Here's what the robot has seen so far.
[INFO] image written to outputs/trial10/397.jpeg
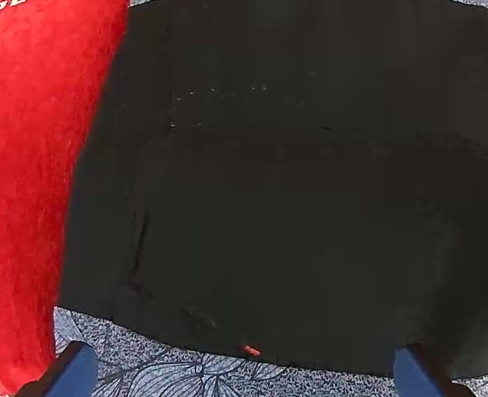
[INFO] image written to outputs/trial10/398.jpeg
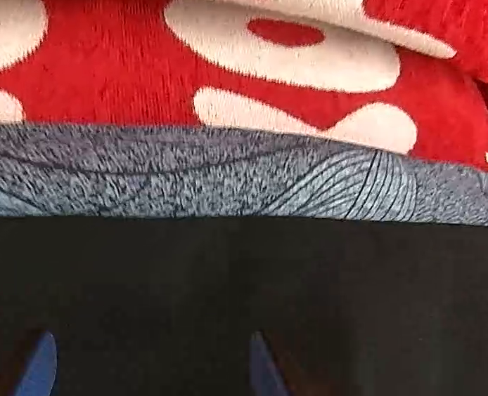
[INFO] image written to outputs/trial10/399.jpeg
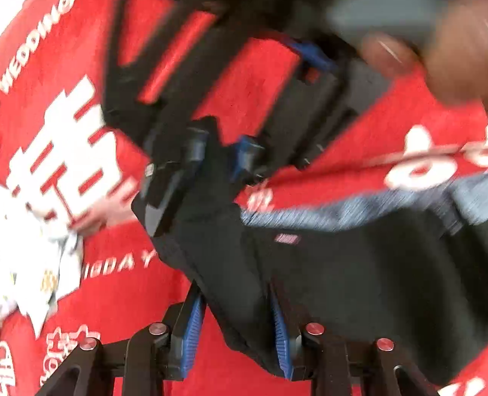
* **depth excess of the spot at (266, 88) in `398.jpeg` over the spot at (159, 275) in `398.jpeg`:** 5.7 centimetres
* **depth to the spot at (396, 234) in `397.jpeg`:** 16.5 centimetres
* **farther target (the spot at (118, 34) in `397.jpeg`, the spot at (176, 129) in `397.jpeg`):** the spot at (118, 34) in `397.jpeg`
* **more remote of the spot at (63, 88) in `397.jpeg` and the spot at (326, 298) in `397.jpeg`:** the spot at (63, 88) in `397.jpeg`
